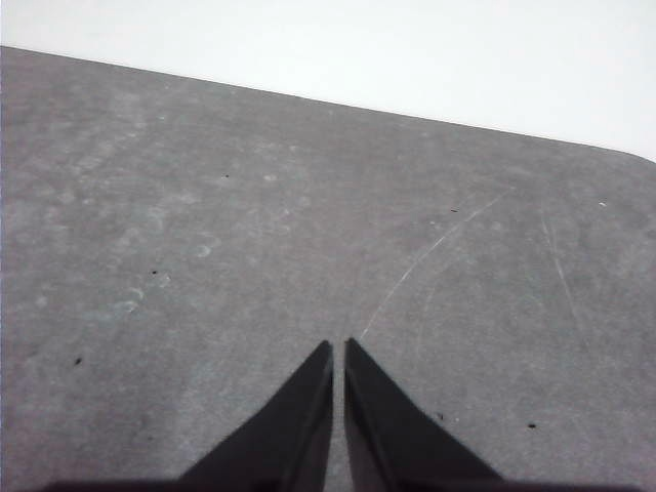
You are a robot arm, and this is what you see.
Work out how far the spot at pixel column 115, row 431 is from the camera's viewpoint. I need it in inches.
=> 8.6
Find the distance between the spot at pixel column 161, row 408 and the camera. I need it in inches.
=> 9.2
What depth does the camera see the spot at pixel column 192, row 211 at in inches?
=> 15.3
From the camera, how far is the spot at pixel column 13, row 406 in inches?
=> 8.6
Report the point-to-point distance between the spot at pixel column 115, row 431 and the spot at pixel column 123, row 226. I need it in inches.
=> 7.0
